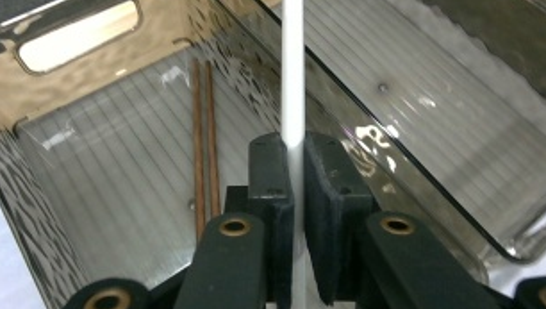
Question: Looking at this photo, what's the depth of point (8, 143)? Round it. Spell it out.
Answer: Twenty-three centimetres.

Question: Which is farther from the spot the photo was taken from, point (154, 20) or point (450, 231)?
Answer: Point (154, 20).

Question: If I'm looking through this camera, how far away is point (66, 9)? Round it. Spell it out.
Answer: Twenty-three centimetres.

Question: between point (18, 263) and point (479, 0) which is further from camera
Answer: Point (479, 0).

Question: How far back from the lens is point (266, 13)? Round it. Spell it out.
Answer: Twenty-three centimetres.

